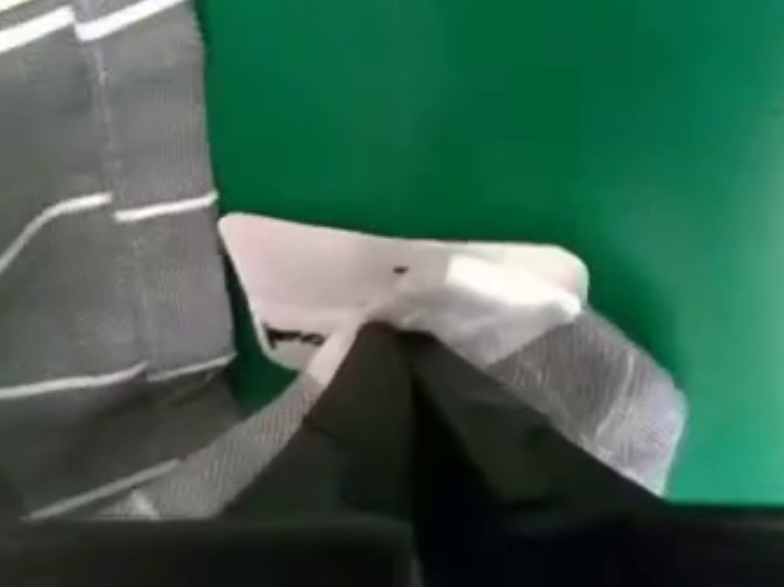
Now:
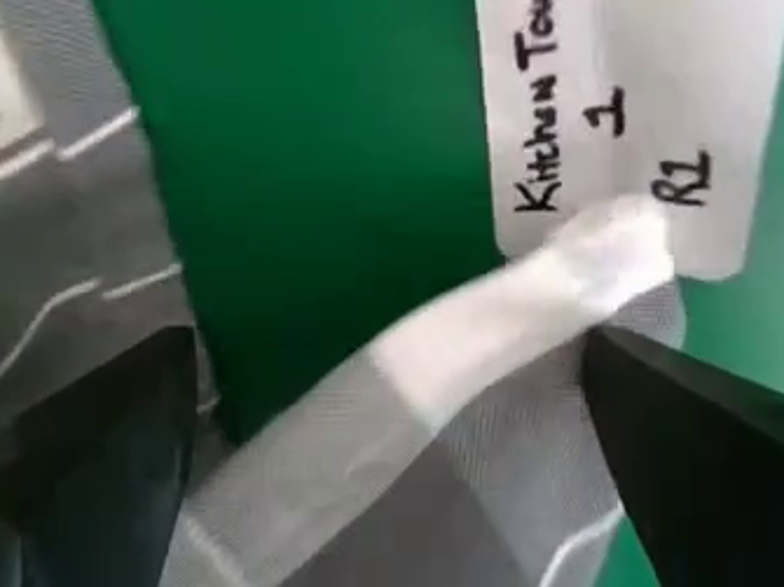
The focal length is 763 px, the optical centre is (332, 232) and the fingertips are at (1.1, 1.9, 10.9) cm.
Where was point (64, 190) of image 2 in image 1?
[81, 77]
